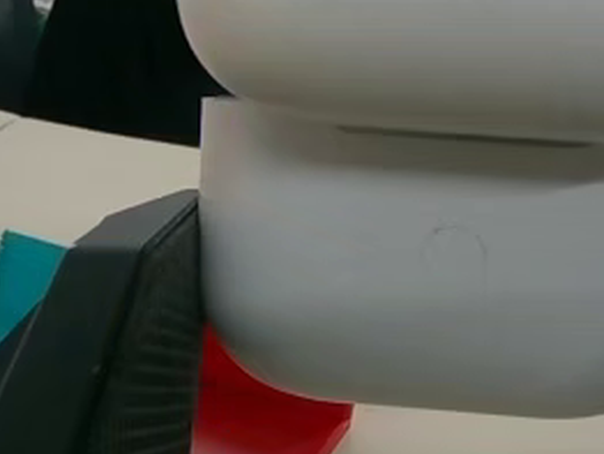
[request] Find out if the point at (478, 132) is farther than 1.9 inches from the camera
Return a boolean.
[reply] True
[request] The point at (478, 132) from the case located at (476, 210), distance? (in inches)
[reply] ~0.3 inches.
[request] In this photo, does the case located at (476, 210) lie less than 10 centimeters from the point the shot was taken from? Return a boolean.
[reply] True
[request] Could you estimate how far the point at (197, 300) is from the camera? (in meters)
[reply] ~0.092 meters.
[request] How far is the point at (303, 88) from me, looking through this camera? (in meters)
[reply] ~0.077 meters.
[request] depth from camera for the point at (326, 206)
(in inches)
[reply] ~3.3 inches.
